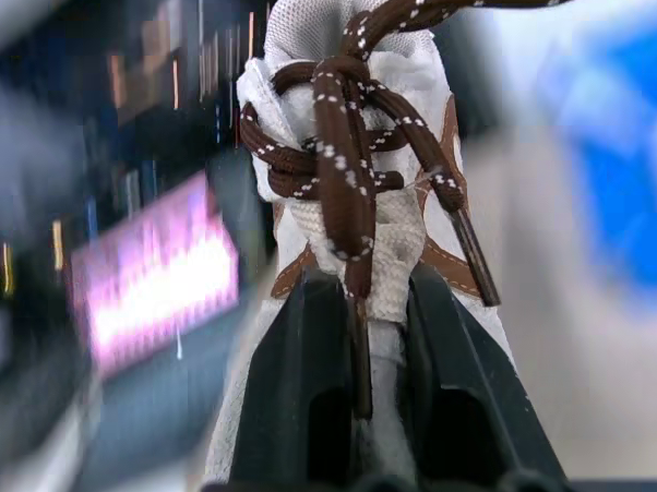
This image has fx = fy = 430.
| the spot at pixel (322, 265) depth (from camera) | 3.4 in |
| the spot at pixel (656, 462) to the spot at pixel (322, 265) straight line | 9.7 in |
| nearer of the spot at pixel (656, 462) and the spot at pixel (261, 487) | the spot at pixel (261, 487) |
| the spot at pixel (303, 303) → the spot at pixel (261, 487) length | 1.1 in |
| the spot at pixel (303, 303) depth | 2.8 in |
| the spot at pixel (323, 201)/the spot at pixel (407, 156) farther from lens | the spot at pixel (407, 156) |
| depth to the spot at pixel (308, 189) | 3.3 in |
